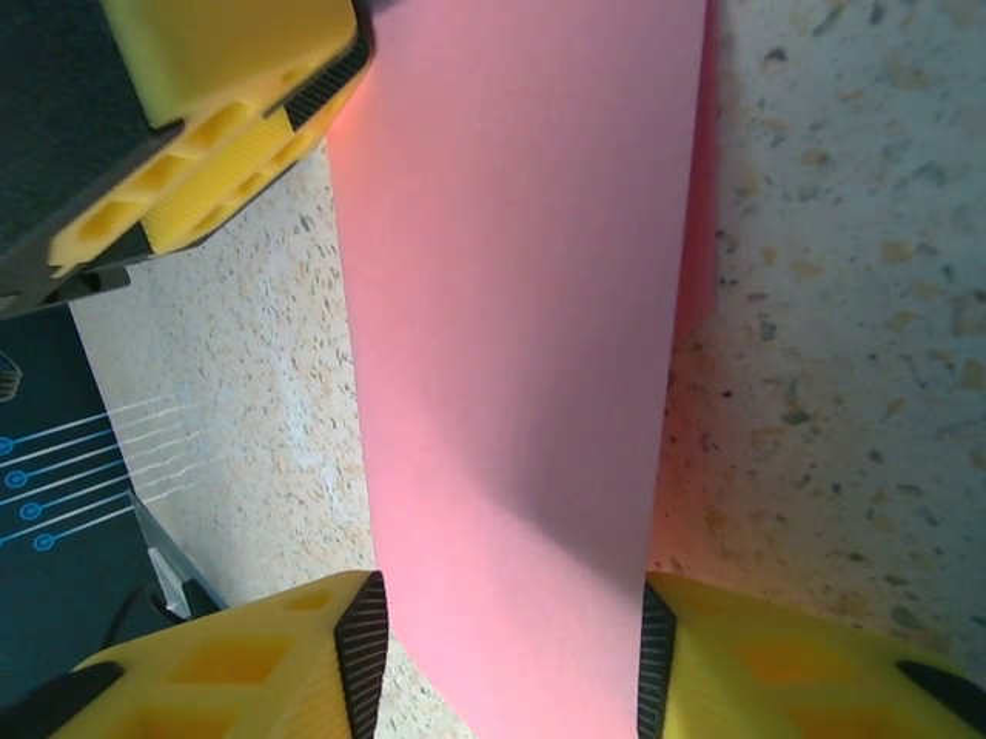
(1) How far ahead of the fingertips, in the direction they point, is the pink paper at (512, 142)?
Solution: 35 millimeters.
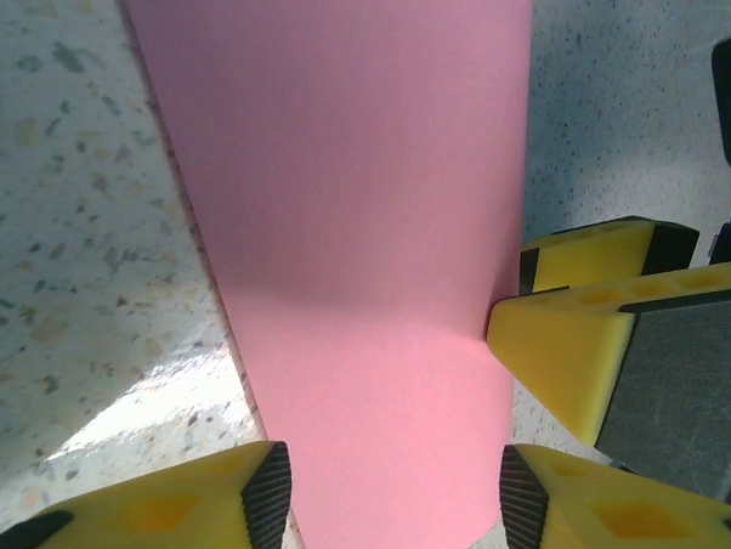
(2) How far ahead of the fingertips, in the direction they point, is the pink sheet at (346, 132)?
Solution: 49 millimeters.
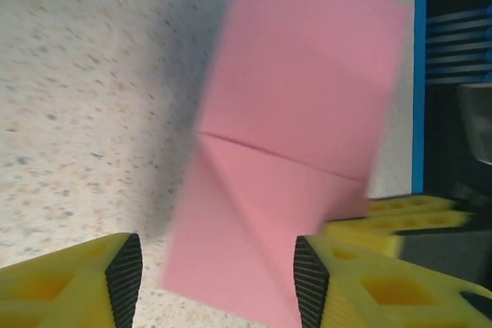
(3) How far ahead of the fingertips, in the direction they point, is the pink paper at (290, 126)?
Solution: 94 millimeters.
